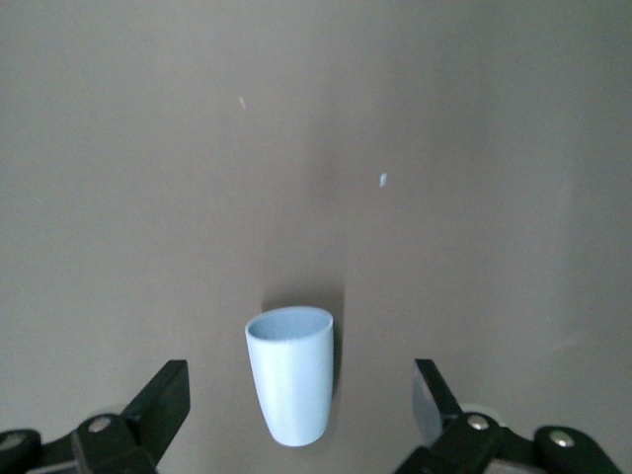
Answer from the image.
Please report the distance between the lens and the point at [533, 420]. 0.404 m
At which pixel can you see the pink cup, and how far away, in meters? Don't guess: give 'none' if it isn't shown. none
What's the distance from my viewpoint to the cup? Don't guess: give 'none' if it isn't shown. 0.315 m
